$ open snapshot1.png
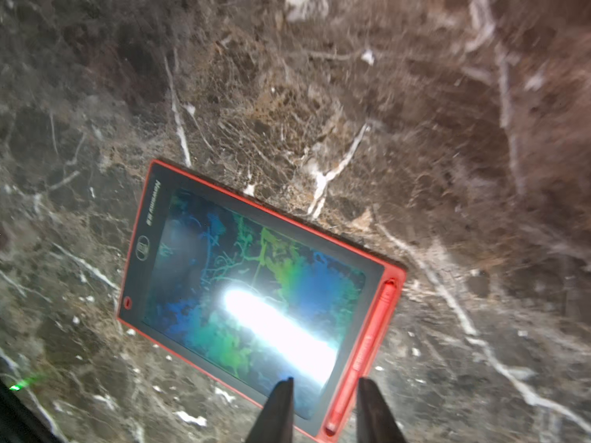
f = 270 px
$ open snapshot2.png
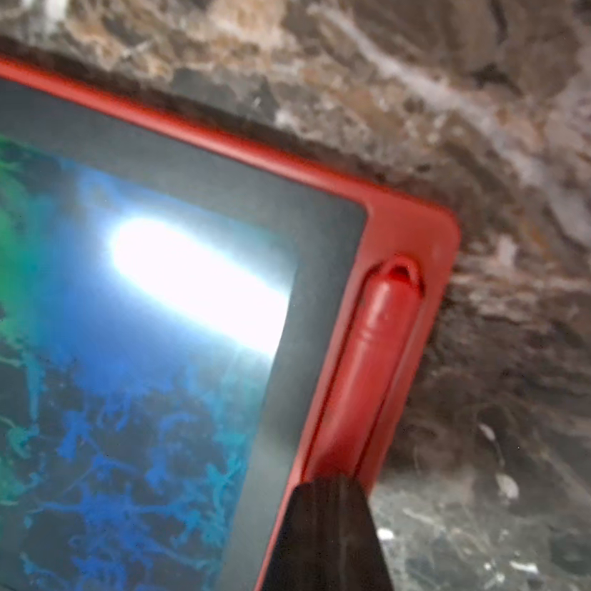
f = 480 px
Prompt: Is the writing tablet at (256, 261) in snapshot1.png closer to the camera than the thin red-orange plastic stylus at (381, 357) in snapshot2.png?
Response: no

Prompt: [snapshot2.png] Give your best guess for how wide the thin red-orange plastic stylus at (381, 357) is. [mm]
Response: 11

